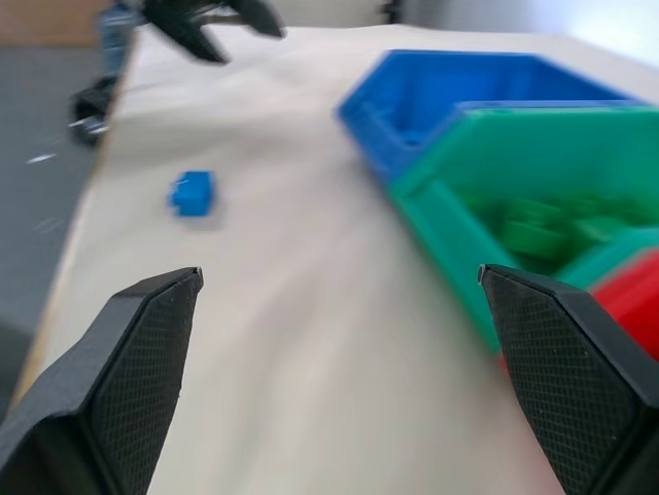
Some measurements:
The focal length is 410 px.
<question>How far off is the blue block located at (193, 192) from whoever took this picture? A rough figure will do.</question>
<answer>About 10 inches</answer>
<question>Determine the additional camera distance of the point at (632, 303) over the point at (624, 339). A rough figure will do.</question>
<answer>About 3 inches</answer>
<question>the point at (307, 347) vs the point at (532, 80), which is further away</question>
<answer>The point at (532, 80)</answer>
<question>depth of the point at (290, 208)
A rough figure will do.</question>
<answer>About 11 inches</answer>
